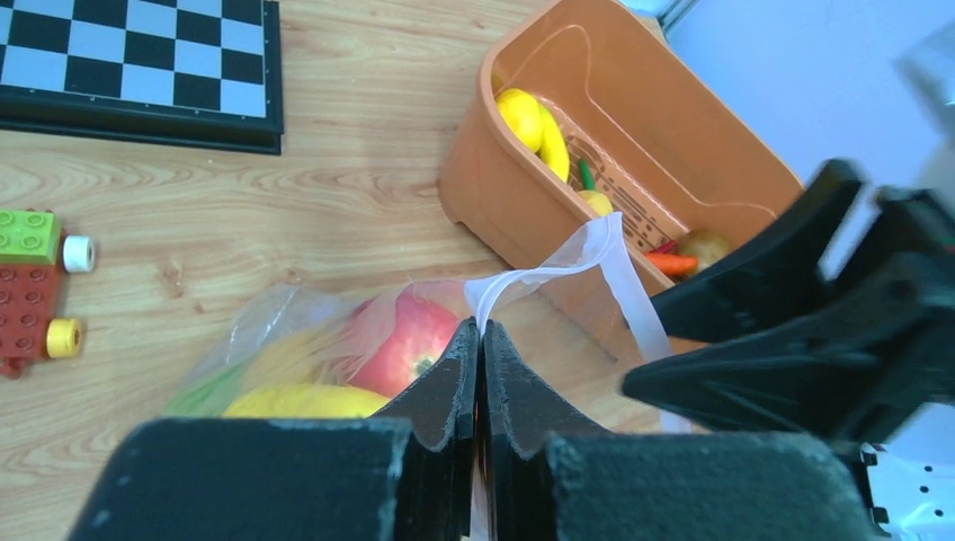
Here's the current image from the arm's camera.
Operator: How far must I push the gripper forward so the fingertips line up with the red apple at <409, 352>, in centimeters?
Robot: 4.6 centimeters
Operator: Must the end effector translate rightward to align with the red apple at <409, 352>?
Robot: no
